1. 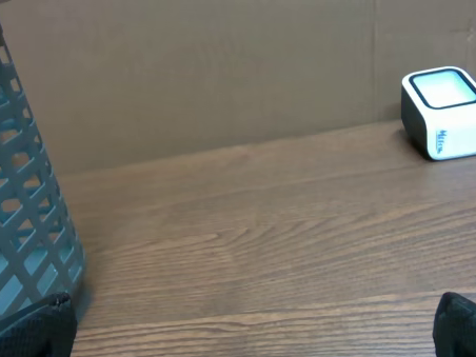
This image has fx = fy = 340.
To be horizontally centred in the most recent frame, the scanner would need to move left.
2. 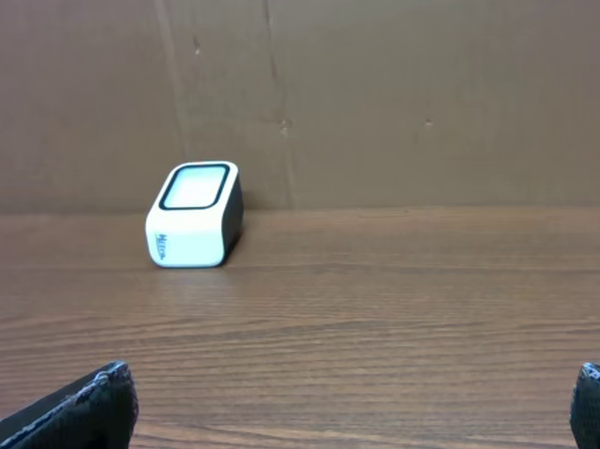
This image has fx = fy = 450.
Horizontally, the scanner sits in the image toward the left.
